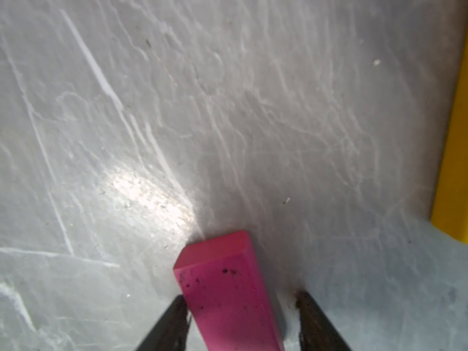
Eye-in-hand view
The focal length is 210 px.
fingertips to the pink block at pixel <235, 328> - 0.014 m
